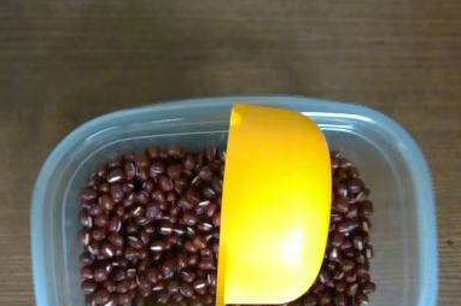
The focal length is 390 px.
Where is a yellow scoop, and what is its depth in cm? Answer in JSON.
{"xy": [275, 199], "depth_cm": 10.7}
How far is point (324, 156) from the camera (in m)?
0.118
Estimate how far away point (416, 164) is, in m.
0.161
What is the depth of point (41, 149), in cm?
21.7
